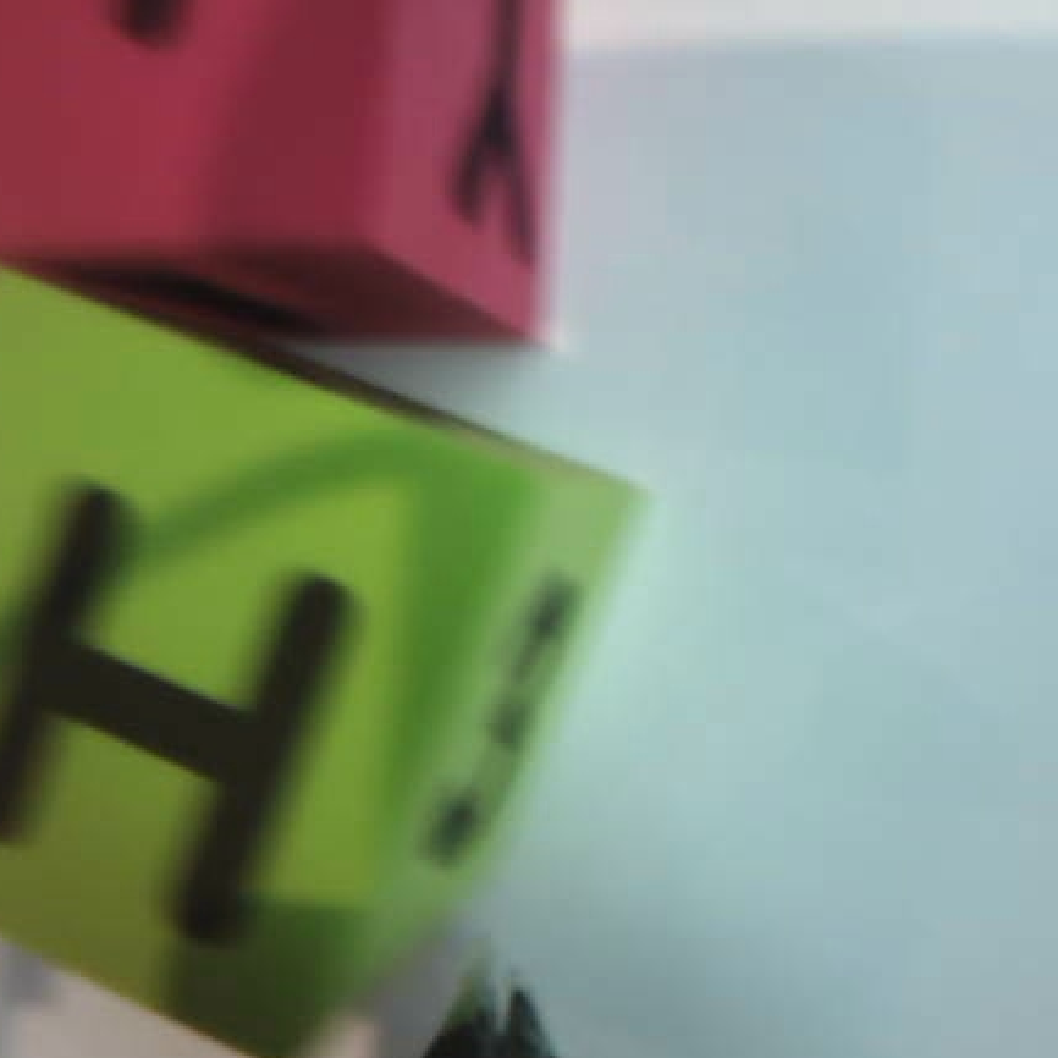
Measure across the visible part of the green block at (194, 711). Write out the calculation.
Real size ≈ 5.3 cm
Endpoints: (99, 980), (311, 381)
Size in pixels = √((311 - 99)² + (980 - 381)²) = 635 px
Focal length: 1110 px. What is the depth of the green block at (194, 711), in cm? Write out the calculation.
Distance = focal length × real size / size in pixels = 1110 × 5.3 / 635 = 9.3 cm
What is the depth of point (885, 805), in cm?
12.7
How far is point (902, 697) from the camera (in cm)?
12.6
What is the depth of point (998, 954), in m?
0.126
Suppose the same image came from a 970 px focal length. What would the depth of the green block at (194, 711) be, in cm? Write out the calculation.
Distance = focal length × real size / size in pixels = 970 × 5.3 / 635 = 8.1 cm
